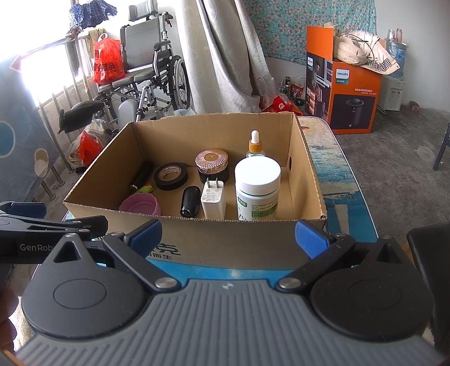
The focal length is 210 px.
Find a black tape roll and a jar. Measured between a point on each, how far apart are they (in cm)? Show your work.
Black tape roll: at (179, 168), depth ≈ 40.8 cm
Jar: at (256, 174), depth ≈ 23.1 cm
Offset in the image plane ≈ 12.8 cm
Depth offset = 40.8 - 23.1 = 17.7 cm
Distance = sqrt(offset in the image plane^2 + depth offset^2) = sqrt(12.8^2 + 17.7^2) = 21.8 cm
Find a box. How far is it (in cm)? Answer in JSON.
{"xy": [230, 243], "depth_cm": 20.7}
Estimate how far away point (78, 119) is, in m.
0.94
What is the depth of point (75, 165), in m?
1.34
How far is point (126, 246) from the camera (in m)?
0.08
